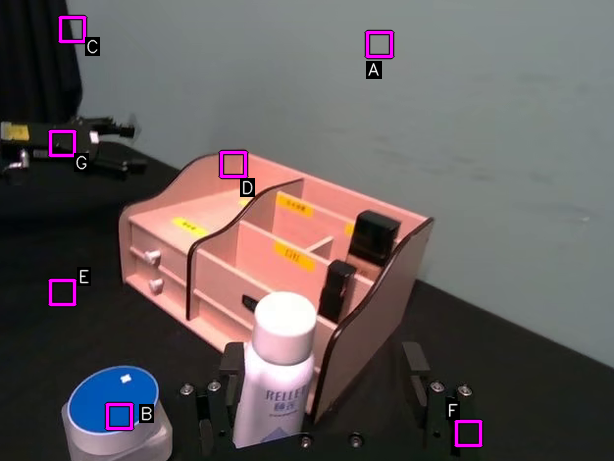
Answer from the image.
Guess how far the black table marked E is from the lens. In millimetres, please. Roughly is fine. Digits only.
416

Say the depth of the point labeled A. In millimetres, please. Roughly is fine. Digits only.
525

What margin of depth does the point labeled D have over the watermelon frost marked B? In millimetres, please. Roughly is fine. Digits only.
289

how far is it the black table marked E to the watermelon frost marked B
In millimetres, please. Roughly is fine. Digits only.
238

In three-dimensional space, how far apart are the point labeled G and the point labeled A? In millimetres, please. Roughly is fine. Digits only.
421

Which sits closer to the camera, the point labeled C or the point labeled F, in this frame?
point labeled F

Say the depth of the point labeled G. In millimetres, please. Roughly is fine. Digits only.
446

